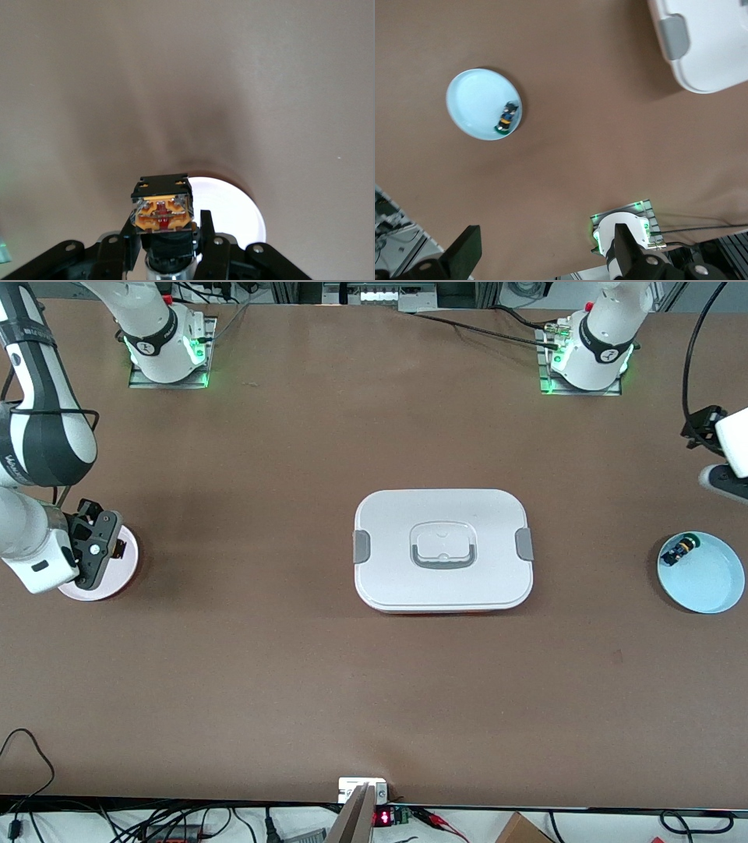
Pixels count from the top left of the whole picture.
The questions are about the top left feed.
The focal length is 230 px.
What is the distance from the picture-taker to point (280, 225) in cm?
34.4

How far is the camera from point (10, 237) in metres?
0.47

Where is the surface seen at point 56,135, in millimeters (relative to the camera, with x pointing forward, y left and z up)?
(388, 228, 9)

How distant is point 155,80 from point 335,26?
239 millimetres

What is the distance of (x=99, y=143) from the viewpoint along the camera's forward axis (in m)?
0.37

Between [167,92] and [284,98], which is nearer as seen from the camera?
[284,98]

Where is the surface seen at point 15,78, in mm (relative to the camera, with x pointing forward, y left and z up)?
(377, 292, 106)

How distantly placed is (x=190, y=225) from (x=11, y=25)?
1.410 ft

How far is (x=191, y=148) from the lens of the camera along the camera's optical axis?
344mm

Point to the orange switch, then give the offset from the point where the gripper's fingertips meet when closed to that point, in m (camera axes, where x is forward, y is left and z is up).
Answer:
(163, 211), offset (-0.034, 0.003, 0.019)

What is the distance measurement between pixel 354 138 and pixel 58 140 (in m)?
0.45

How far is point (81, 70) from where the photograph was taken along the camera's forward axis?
0.35 metres

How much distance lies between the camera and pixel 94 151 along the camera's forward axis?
1.247 feet

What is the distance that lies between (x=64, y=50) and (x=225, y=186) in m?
0.33

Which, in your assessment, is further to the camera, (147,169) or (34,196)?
(34,196)

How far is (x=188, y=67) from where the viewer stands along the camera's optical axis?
1.041 feet

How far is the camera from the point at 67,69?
1.164ft

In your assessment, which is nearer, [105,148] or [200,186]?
[200,186]
